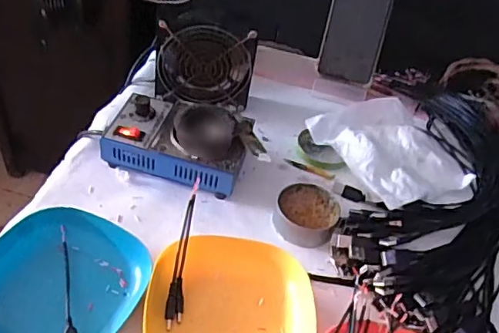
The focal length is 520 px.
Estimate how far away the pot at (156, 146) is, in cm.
57.8
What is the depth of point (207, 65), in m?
0.616
